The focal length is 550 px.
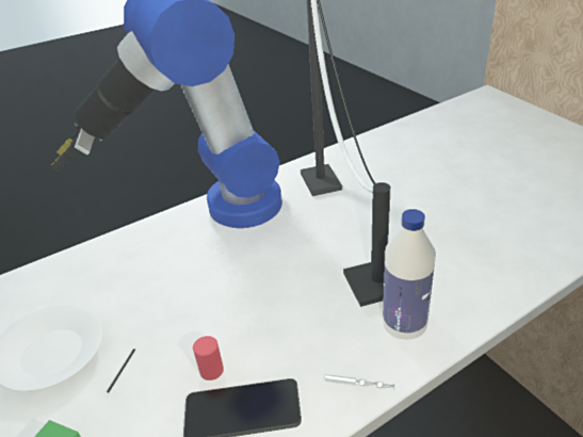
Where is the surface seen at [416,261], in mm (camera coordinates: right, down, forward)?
(162, 56, 706)

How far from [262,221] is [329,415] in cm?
41.4

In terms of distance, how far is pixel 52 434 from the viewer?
26.59 inches

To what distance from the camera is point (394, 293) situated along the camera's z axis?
748 mm

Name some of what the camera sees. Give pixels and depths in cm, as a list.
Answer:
- cylinder [208,357]: 73.8 cm
- phone [241,410]: 71.8 cm

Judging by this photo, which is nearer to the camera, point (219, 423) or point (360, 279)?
point (219, 423)

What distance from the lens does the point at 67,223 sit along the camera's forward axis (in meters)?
2.686

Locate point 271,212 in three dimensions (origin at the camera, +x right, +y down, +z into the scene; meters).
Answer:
(-0.036, -0.011, 1.030)

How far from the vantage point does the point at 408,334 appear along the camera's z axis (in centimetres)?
78.7

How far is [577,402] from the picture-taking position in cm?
159.2

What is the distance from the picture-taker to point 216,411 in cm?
72.0

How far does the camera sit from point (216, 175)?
0.985 m

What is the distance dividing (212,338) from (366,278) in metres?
0.265

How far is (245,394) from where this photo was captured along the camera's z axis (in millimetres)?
736

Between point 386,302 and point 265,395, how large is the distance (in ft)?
0.683

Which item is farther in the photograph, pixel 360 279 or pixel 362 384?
pixel 360 279

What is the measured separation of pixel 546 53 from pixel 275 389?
39.52 inches
